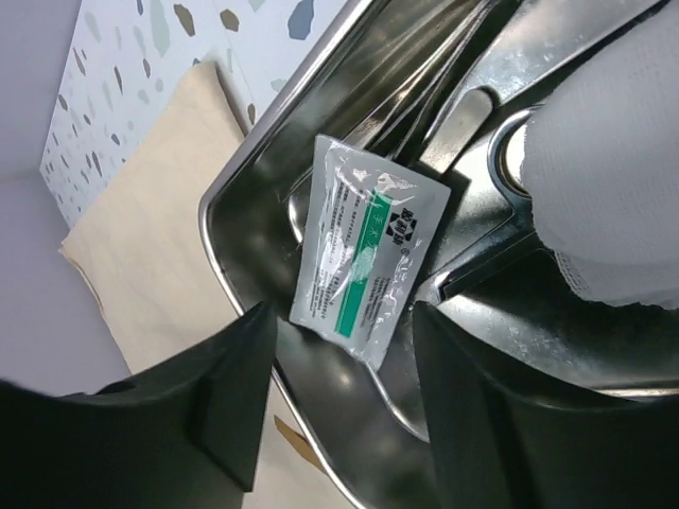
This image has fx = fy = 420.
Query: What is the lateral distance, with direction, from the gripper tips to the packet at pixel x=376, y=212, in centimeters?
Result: 1.1 centimeters to the right, more or less.
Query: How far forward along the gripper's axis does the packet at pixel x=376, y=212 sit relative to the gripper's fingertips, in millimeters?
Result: 27 millimeters forward.
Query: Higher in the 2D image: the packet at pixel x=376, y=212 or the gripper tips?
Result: In the 2D image, the packet at pixel x=376, y=212 appears higher than the gripper tips.
